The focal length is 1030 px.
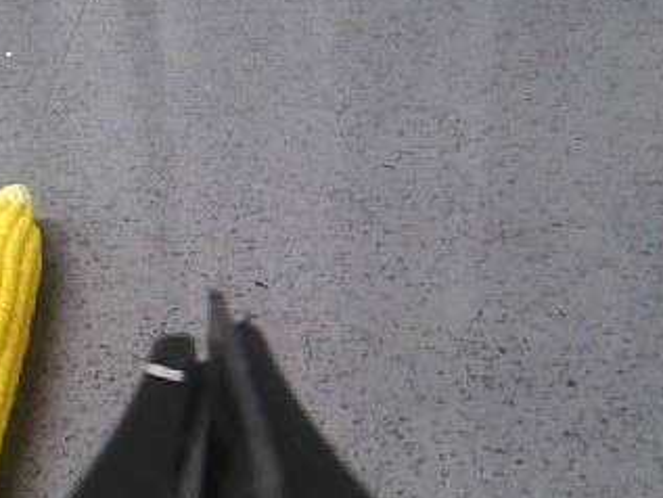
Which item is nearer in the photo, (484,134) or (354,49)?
(484,134)

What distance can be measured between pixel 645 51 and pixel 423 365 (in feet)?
0.940

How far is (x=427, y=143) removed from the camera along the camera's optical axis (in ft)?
1.725

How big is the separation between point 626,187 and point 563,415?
0.149 meters

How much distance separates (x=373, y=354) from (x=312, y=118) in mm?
177

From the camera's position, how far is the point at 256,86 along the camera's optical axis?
0.574 meters

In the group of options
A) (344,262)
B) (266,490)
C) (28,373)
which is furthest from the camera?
(344,262)

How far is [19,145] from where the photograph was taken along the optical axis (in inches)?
20.71

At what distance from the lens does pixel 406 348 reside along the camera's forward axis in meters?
0.413

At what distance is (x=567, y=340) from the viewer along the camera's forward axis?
41.8cm

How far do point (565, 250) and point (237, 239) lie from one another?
0.461 ft

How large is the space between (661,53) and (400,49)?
14.2 centimetres

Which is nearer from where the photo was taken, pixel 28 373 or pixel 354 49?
pixel 28 373

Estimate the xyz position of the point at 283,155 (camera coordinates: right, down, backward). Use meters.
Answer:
(-0.024, -0.046, -0.518)

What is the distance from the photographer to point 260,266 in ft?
1.478

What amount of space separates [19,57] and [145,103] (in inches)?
4.08

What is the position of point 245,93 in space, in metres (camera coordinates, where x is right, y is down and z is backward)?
(-0.047, -0.086, -0.567)

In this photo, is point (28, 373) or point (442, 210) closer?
point (28, 373)

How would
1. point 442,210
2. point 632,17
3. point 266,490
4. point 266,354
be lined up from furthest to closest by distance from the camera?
1. point 632,17
2. point 442,210
3. point 266,354
4. point 266,490

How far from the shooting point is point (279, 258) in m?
0.454

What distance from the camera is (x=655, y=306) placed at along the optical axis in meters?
0.434

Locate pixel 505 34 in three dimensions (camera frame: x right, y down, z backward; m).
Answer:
(0.103, -0.127, -0.620)

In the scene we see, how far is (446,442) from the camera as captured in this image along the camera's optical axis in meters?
0.377
